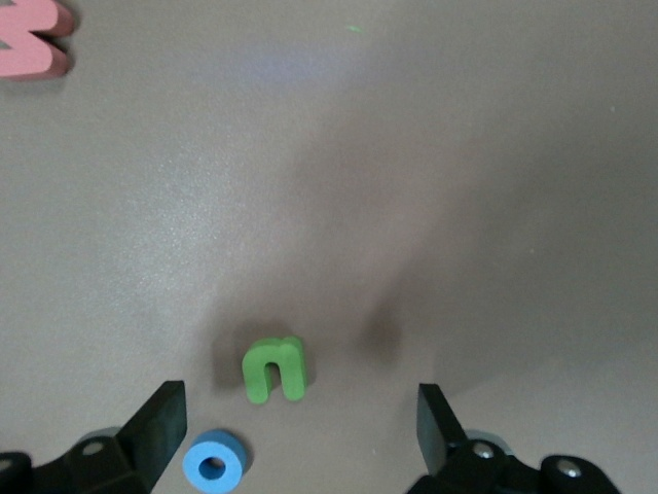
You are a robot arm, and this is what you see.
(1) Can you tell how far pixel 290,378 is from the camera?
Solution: About 6.1 inches from the camera.
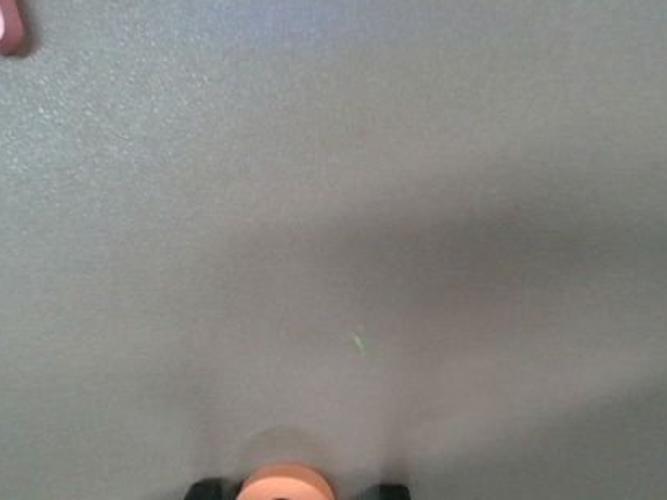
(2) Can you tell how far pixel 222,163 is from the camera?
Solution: About 5.6 inches from the camera.
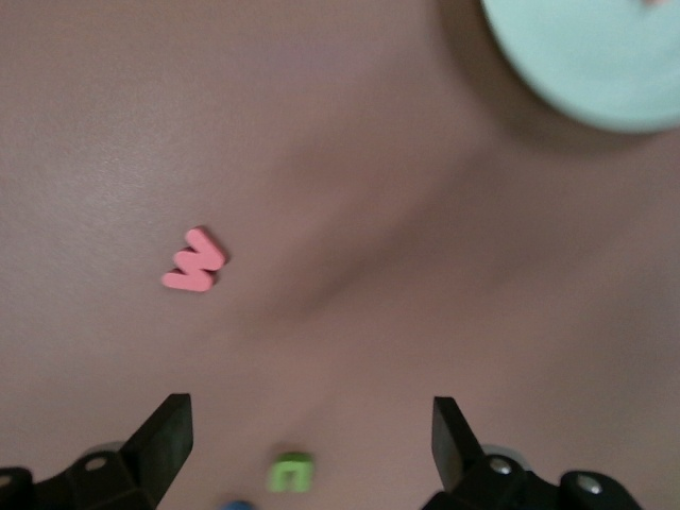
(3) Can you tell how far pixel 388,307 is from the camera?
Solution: About 9.8 inches from the camera.
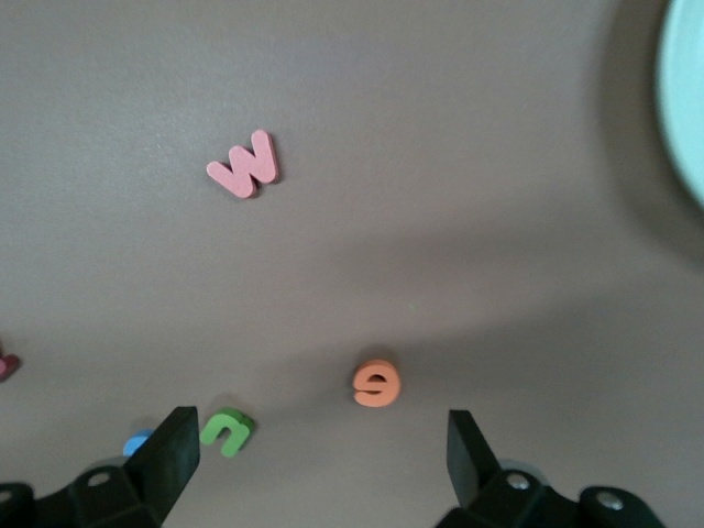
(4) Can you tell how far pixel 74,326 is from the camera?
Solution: About 9.4 inches from the camera.
